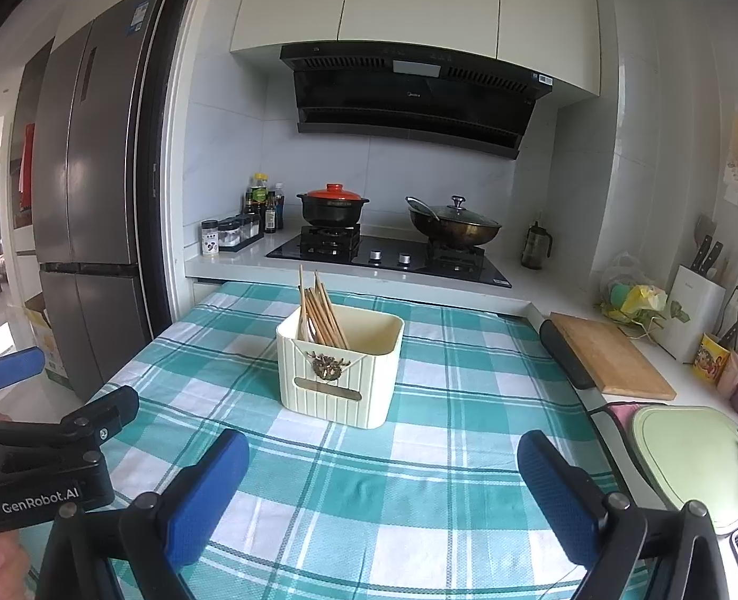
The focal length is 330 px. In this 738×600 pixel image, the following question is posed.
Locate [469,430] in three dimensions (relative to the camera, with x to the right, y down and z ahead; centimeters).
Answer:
(14.9, 19.2, 44.0)

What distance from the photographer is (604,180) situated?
0.772 metres

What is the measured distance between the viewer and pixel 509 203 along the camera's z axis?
1268 mm

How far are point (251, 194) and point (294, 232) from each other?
244 millimetres

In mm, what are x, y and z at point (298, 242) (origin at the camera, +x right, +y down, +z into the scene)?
(-253, -209, 1147)

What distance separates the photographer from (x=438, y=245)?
1053 millimetres

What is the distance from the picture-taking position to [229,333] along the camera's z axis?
640 mm

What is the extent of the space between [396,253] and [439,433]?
29.80 inches

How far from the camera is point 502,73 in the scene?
31.11 inches

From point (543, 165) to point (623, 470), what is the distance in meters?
1.268

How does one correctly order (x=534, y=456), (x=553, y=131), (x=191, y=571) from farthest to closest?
(x=553, y=131) → (x=191, y=571) → (x=534, y=456)

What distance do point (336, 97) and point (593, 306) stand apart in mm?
1155

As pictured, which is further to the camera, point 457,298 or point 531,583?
point 457,298

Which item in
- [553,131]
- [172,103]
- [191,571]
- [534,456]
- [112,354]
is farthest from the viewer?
[553,131]

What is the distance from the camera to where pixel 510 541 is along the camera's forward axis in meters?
0.263

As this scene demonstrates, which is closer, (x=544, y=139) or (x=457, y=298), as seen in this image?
(x=457, y=298)

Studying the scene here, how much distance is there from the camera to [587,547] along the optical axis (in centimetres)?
5.3

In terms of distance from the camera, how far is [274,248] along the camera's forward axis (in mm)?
1069

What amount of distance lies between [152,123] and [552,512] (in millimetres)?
1067

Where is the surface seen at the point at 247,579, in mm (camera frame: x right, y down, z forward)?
(-122, 261, 208)

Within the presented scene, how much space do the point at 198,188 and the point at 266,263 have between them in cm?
35.5

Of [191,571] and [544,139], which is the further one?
[544,139]

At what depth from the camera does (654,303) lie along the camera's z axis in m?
0.623
